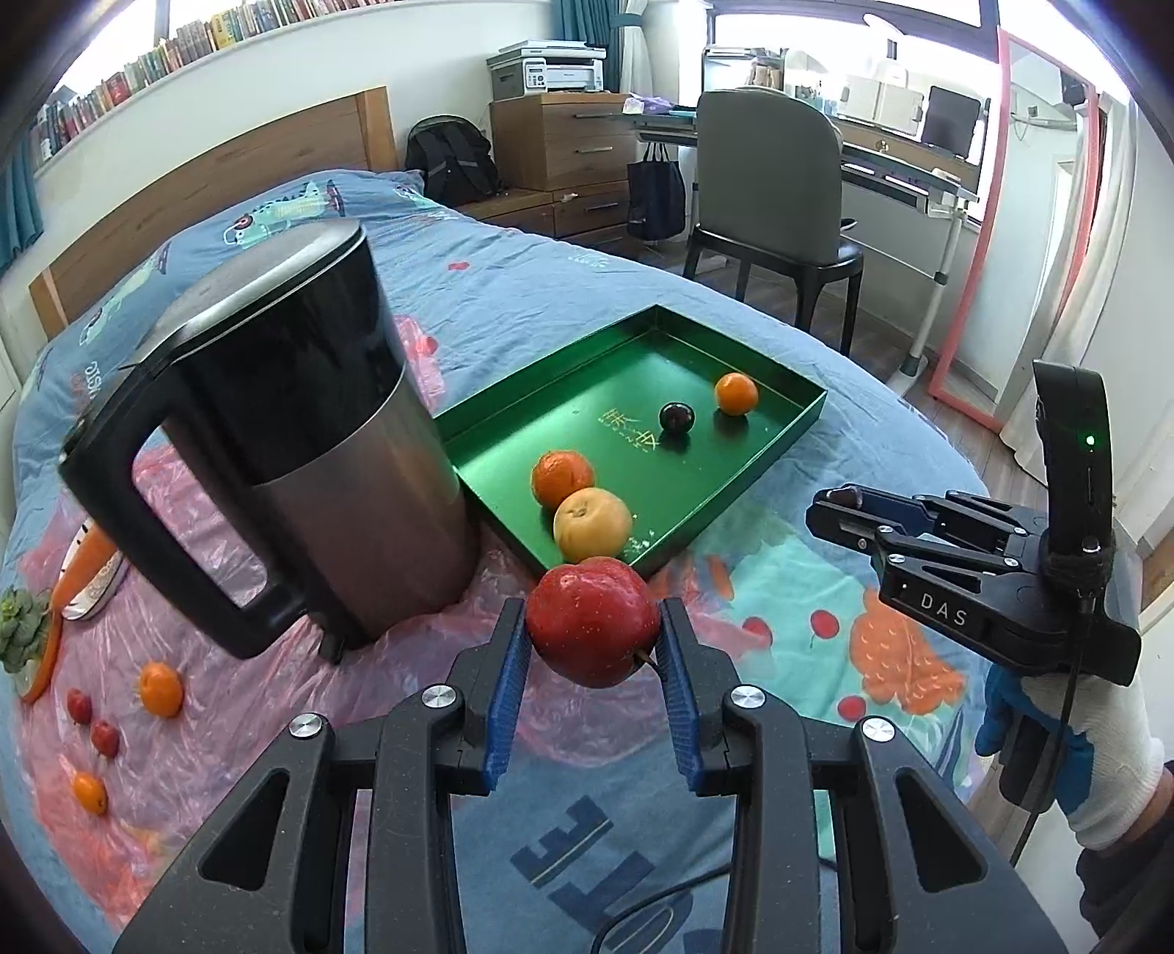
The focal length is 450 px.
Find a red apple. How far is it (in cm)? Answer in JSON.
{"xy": [591, 630], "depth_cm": 10.0}
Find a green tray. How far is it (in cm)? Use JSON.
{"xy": [702, 471], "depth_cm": 35.5}
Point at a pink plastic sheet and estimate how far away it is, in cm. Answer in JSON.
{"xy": [243, 705], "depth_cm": 22.7}
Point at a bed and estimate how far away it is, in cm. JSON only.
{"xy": [793, 617], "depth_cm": 26.9}
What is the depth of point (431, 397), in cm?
42.4
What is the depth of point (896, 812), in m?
0.04
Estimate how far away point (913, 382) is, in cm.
125.2
